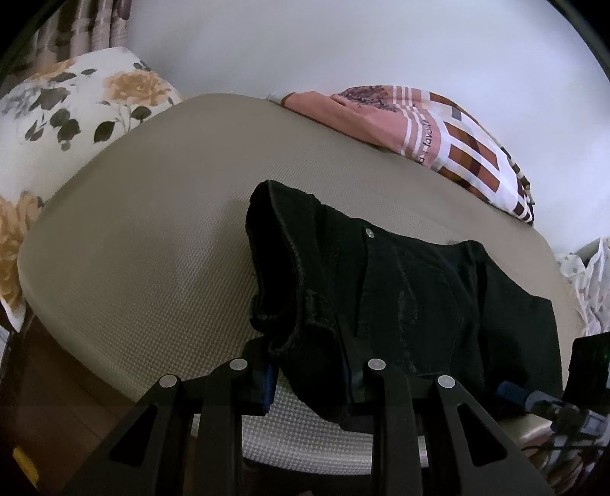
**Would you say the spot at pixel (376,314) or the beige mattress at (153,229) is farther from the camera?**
beige mattress at (153,229)

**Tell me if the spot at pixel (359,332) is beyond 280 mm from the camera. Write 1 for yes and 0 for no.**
0

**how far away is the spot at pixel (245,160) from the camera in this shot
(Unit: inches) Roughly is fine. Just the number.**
12

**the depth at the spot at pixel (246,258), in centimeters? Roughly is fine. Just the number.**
21

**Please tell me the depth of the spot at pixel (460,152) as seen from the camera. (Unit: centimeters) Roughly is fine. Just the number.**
37

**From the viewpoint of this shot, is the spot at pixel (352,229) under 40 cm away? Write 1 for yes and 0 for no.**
1

